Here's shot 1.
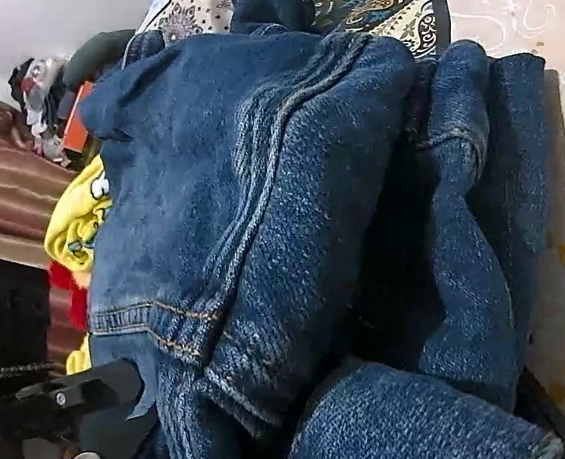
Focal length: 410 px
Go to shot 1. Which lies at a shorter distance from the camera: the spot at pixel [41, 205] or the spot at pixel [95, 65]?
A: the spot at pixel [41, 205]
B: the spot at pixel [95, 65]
B
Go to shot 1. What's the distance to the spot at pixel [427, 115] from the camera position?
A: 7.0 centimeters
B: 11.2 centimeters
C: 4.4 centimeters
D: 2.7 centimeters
B
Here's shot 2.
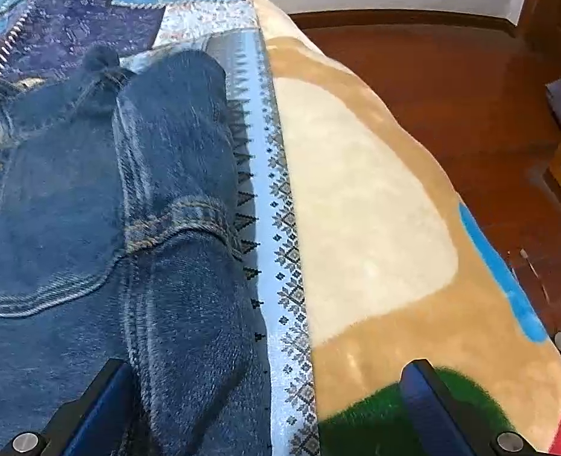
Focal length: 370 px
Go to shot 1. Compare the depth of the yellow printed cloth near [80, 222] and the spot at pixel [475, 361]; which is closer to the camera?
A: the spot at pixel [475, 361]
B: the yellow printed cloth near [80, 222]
A
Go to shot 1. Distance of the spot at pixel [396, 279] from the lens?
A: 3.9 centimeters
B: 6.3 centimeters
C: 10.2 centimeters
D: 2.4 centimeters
C
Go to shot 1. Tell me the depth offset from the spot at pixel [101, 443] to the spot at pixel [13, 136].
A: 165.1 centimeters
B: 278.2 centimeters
A
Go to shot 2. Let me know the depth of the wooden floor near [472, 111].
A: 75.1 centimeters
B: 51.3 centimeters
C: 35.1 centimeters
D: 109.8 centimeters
D
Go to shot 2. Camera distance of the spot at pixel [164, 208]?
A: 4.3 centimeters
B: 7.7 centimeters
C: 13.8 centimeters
C
